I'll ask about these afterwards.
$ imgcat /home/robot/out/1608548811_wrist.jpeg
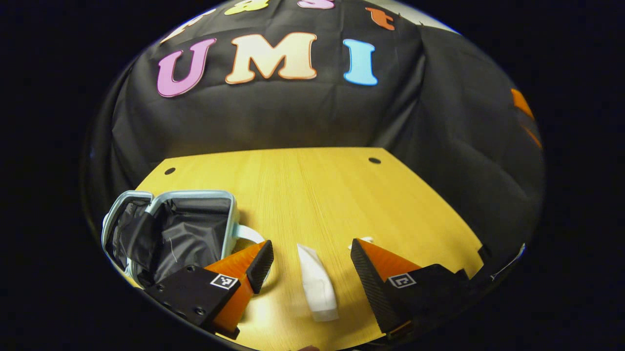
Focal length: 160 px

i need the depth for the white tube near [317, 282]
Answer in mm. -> approximately 182 millimetres
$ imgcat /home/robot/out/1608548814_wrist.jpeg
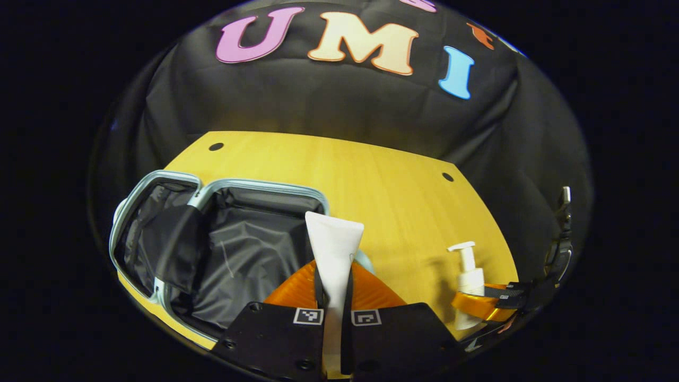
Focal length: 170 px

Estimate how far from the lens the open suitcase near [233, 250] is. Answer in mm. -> approximately 236 millimetres
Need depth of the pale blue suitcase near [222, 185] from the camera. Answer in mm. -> approximately 256 millimetres
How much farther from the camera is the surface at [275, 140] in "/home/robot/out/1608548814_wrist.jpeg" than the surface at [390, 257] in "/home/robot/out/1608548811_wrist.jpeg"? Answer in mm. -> 435 millimetres
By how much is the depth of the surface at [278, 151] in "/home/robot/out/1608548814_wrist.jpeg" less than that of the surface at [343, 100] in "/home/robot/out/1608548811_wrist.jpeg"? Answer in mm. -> 104 millimetres
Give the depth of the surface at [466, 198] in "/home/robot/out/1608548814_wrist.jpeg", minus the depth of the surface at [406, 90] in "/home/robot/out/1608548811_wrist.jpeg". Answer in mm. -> -127 millimetres
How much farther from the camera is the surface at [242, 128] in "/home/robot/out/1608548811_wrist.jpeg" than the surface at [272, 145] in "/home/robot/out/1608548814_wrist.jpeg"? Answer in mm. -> 76 millimetres
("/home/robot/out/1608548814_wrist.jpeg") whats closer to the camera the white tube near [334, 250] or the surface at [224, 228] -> the white tube near [334, 250]
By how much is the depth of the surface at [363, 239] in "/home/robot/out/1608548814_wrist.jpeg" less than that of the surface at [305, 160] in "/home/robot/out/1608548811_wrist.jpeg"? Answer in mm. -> 276 millimetres
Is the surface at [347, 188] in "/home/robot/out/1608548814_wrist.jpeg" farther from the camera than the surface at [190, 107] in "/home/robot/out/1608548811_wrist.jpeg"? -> no
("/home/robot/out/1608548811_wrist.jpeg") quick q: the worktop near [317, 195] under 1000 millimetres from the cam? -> yes
